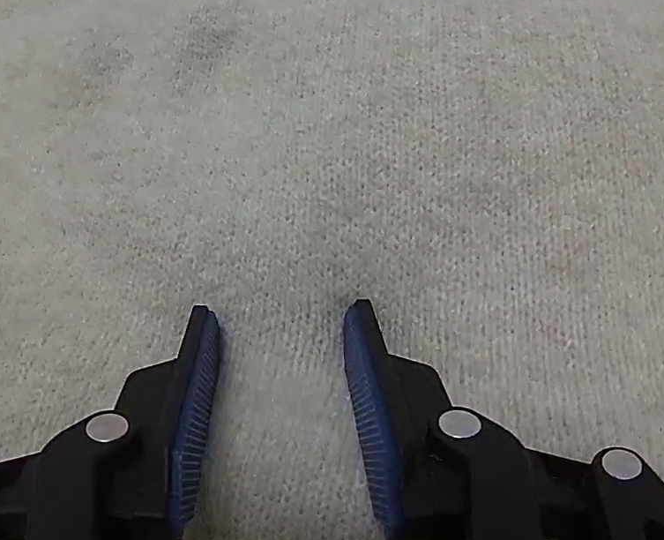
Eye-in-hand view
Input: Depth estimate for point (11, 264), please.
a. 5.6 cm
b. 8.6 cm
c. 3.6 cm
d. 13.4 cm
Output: d.
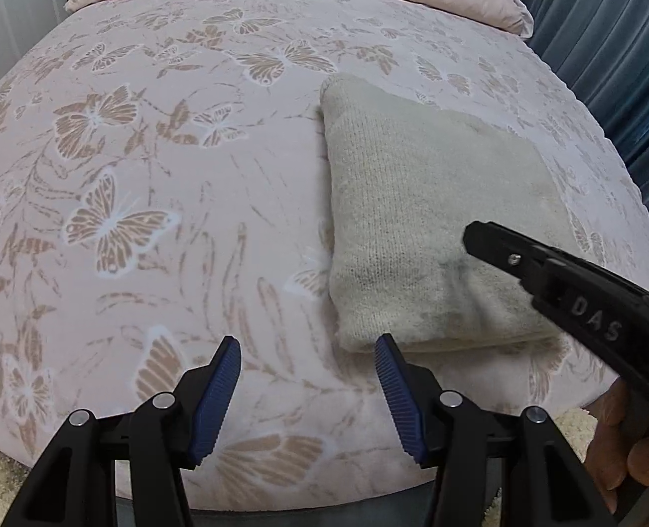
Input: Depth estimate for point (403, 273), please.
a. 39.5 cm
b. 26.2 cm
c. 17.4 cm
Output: c.
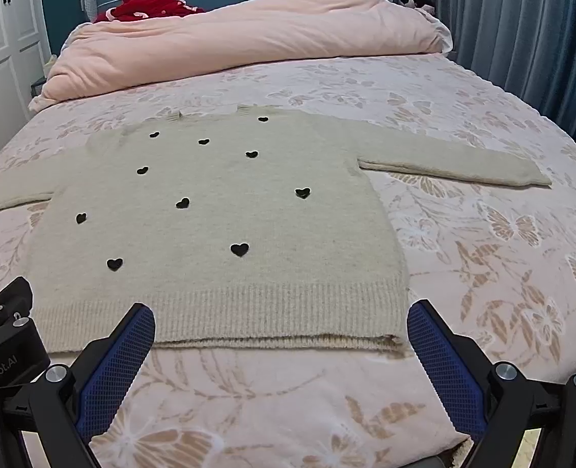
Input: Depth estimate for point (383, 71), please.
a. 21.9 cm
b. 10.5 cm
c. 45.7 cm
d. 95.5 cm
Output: d.
